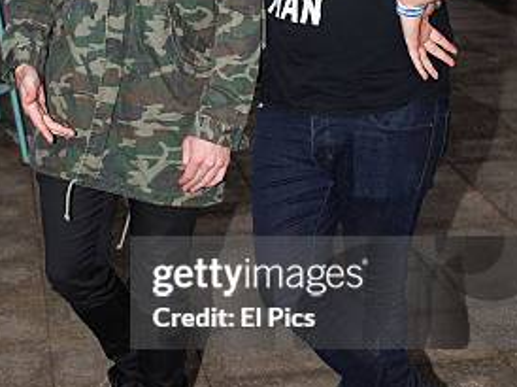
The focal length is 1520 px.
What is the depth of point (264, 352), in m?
4.506
